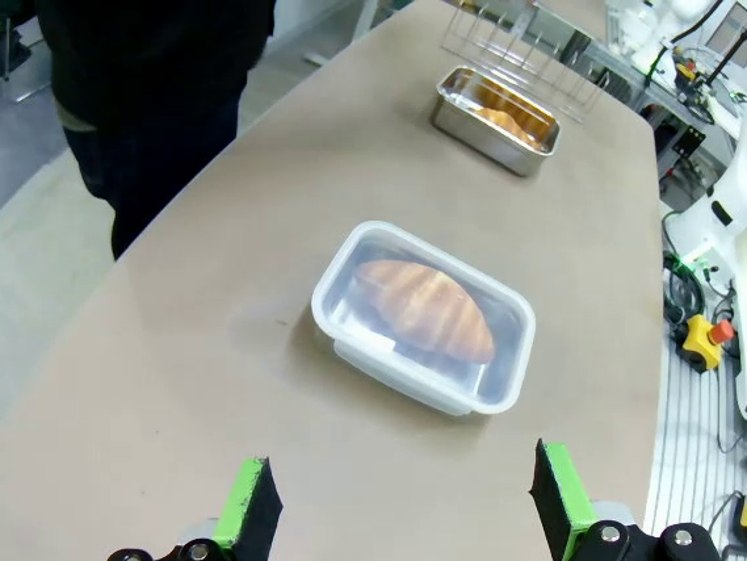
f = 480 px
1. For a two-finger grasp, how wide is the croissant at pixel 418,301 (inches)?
3
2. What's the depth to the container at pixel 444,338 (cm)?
42
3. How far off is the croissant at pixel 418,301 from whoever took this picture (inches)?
17
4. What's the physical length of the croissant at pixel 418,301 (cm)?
14
